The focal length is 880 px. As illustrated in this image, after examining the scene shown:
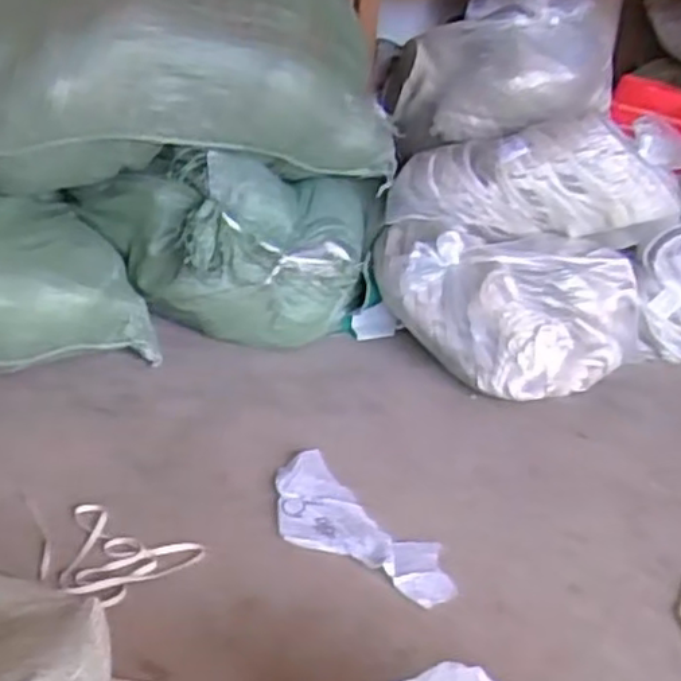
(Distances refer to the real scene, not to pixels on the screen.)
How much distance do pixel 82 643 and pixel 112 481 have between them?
0.514 m

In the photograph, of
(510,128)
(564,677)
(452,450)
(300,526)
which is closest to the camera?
(564,677)

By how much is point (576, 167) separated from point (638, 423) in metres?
0.436

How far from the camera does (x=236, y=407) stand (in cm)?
134.7

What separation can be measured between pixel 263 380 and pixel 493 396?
1.209 ft

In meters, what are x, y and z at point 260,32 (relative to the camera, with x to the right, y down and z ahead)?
(-0.127, -0.487, 1.384)

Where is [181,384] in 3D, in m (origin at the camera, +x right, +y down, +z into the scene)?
(-0.253, 0.069, 1.405)

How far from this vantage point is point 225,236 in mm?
1371

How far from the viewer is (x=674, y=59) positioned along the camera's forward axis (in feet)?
7.217

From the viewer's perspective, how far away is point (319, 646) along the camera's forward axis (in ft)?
3.001

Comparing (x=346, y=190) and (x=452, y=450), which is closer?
(x=452, y=450)

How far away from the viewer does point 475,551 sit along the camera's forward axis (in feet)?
3.527

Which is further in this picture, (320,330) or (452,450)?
(320,330)

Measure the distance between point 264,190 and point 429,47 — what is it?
0.469 metres

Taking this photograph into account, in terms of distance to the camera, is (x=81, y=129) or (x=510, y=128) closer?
(x=81, y=129)

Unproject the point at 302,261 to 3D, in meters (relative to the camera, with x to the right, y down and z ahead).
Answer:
(-0.064, -0.132, 1.481)

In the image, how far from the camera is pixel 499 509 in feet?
3.774

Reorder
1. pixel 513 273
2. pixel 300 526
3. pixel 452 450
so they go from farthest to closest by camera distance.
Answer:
pixel 513 273 > pixel 452 450 > pixel 300 526

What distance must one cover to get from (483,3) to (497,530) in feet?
4.418

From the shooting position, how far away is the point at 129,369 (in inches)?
56.60

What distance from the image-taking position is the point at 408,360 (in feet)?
5.061

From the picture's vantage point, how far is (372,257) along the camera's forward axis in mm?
1578

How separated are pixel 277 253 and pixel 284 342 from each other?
0.563 ft
